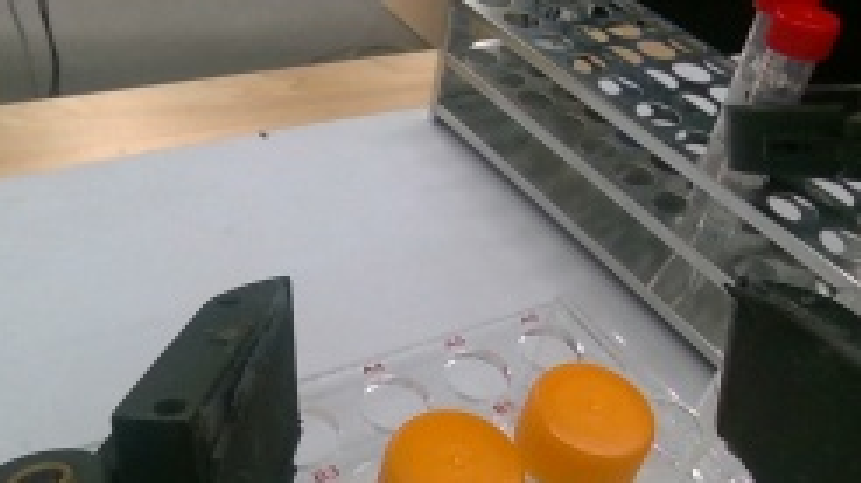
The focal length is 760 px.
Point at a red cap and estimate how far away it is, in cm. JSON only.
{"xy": [806, 26], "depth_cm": 24.9}
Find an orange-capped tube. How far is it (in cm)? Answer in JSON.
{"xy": [453, 481], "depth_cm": 10.6}
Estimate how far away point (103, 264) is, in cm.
30.2
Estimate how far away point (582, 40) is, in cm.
36.0
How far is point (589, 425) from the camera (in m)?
0.118
